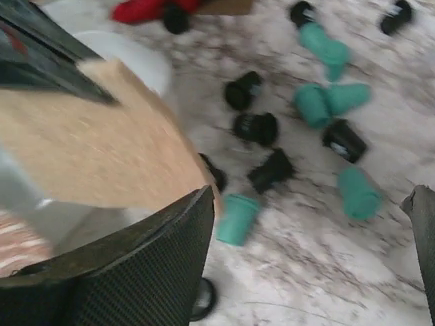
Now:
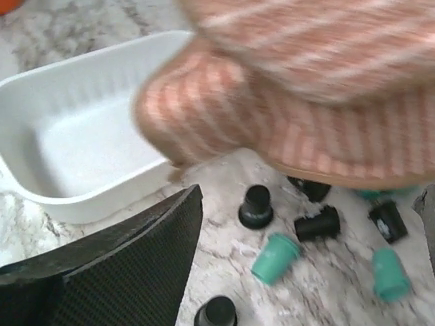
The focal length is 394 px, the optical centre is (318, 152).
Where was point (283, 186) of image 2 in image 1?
[230, 147]
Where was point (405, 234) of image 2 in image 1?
[366, 148]
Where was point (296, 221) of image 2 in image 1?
[249, 175]
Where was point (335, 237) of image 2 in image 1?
[294, 177]
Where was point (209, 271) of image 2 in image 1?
hidden
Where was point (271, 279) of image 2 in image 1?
[239, 240]
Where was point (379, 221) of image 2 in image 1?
[333, 144]
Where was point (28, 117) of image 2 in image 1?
out of view
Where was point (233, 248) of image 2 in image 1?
hidden
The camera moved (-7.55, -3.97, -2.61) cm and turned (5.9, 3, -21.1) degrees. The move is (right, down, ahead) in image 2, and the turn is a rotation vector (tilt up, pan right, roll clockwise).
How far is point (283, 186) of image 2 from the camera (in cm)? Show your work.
In image 1: (230, 147)
Lens distortion: small
Corrected for the turn = (230, 147) rotated by (-5.9, -3, 21.1) degrees = (209, 151)
Parallax in x = 209 - 283 = -74 px
Pixels from centre = 209 - 318 = -109 px
Depth = (focal length × move right - pixels from centre × move ahead) / parallax = (394 × (-7.55) - (-109) × (-2.61)) / (-74) = (-2974.7 - 284.49) / (-74) = -3259.19 / (-74) = 44.0 cm
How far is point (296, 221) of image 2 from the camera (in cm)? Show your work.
In image 1: (249, 175)
Lens distortion: small
Corrected for the turn = (249, 175) rotated by (-5.9, -3, 21.1) degrees = (216, 185)
Parallax in x = 216 - 296 = -80 px
Pixels from centre = 216 - 318 = -102 px
Depth = (focal length × move right - pixels from centre × move ahead) / parallax = (394 × (-7.55) - (-102) × (-2.61)) / (-80) = (-2974.7 - 266.22) / (-80) = -3240.92 / (-80) = 40.5 cm
